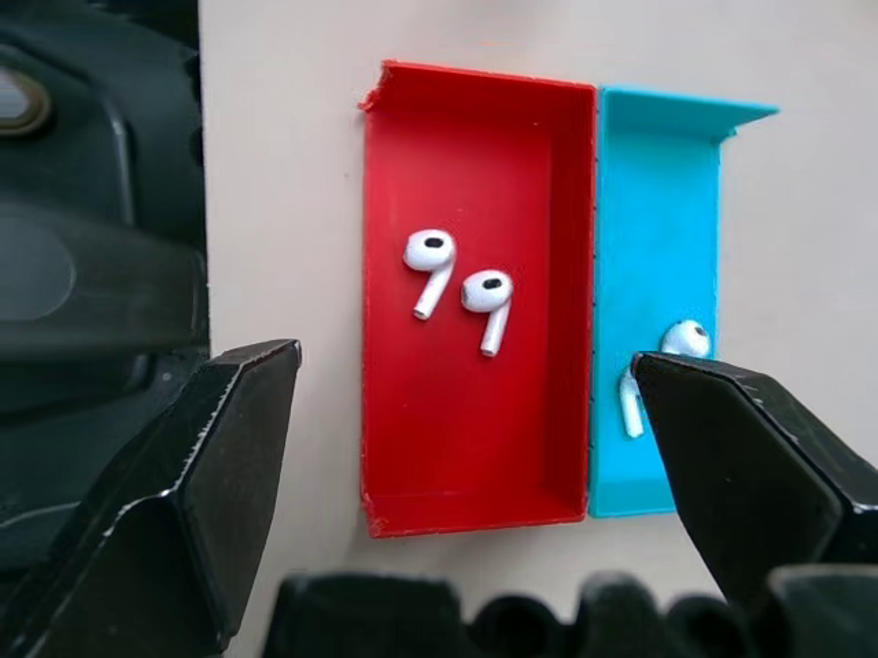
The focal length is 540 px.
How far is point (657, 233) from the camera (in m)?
0.21
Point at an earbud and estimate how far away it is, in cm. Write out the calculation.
Pixel: (431, 250)
Edge pixels: (429, 229), (429, 317)
Span in pixels = 317 - 229 = 88 px
True span ≈ 3.0 cm
Distance = focal length * true span / span in pixels = 540 * 3.0 / 88 = 18.4 cm
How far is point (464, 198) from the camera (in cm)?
19.8
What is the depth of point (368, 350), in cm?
18.9
